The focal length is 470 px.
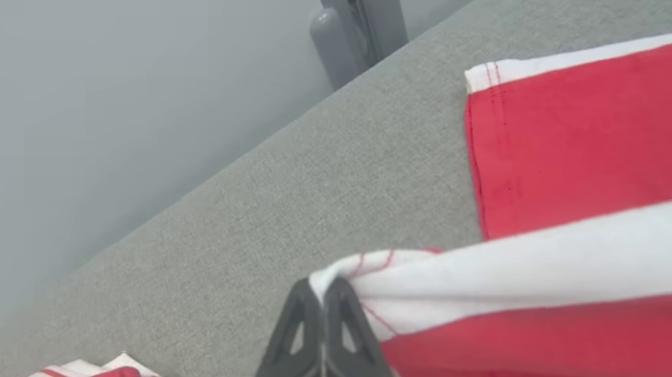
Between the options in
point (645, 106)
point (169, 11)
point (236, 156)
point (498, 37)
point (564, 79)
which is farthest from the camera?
point (236, 156)

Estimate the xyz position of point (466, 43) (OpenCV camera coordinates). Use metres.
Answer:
(0.081, -0.089, 0.309)

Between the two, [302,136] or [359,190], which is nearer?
[359,190]

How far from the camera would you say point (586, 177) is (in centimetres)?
21.4

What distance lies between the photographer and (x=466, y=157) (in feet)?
0.827

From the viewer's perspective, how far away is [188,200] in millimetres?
315

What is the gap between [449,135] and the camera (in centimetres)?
26.5

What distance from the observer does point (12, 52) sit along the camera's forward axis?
0.431m

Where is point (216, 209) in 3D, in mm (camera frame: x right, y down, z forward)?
(-75, 13, 297)

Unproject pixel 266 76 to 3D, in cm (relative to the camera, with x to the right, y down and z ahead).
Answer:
(-8.1, -13.0, 57.5)

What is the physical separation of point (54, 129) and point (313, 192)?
36.0cm

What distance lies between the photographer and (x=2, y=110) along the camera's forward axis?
1.497 feet

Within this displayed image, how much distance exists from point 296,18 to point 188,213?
0.317m

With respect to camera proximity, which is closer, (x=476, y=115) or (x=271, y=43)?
(x=476, y=115)

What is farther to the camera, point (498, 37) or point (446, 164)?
point (498, 37)

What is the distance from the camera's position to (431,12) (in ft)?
2.083

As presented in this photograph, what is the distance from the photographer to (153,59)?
19.56 inches

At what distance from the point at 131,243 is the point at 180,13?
0.877 ft

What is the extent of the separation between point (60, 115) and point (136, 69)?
90 mm

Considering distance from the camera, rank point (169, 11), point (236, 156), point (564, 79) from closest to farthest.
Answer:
point (564, 79) < point (169, 11) < point (236, 156)

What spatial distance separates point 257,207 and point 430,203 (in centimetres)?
10.4

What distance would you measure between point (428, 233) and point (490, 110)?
0.248 ft

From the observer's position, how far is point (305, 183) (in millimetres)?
281
